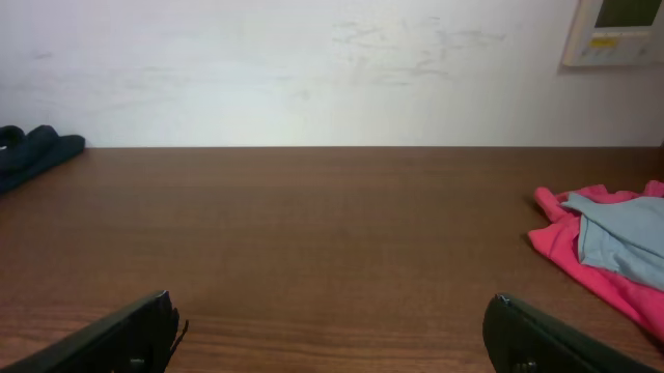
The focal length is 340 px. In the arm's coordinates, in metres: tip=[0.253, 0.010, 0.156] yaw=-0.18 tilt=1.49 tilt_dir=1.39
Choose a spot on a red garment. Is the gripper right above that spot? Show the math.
Red garment: at (633, 296)
Going straight down, the gripper lands: below the picture
Gap right in the picture: about 0.259 m
Gap up in the picture: about 0.142 m
Picture right, in the arm's axes = (cos(yaw), sin(yaw)) = (cos(-0.18), sin(-0.18)) = (0.984, -0.179)
Picture up, in the arm's axes = (-sin(yaw), cos(yaw)) = (0.179, 0.984)
Move = gap right * picture right + gap up * picture up = 0.259 * (0.984, -0.179) + 0.142 * (0.179, 0.984) = (0.280, 0.093) m
New position = tip + move = (0.253, 0.010) + (0.280, 0.093) = (0.533, 0.103) m
Length of the move = sqrt(0.280^2 + 0.093^2) = 0.295 m
Lined up (within 0.02 m)? 0.295 >= 0.02, so no
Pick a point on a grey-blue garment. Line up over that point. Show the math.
Grey-blue garment: at (620, 237)
Going straight down, the gripper lands: below the picture
Gap right in the picture: about 0.301 m
Gap up in the picture: about 0.215 m
Picture right, in the arm's axes = (cos(yaw), sin(yaw)) = (cos(-0.18), sin(-0.18)) = (0.984, -0.179)
Picture up, in the arm's axes = (-sin(yaw), cos(yaw)) = (0.179, 0.984)
Move = gap right * picture right + gap up * picture up = 0.301 * (0.984, -0.179) + 0.215 * (0.179, 0.984) = (0.335, 0.158) m
New position = tip + move = (0.253, 0.010) + (0.335, 0.158) = (0.588, 0.168) m
Length of the move = sqrt(0.335^2 + 0.158^2) = 0.370 m
Lined up already (within 0.02 m)? 0.370 >= 0.02, so no
